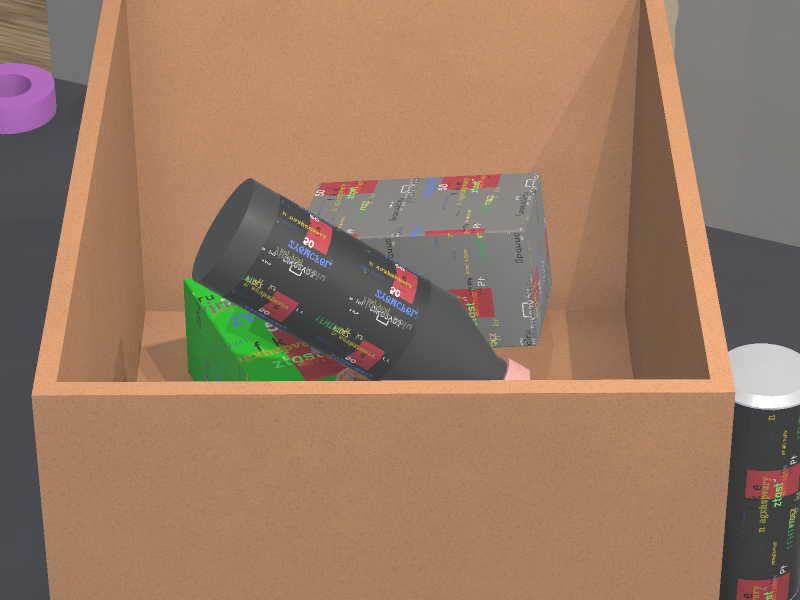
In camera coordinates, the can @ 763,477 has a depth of 135 centimeters.
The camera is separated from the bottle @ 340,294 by 136 centimeters.
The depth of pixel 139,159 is 157 centimeters.
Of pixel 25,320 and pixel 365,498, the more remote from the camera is pixel 25,320.
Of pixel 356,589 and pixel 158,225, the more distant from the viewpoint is pixel 158,225.
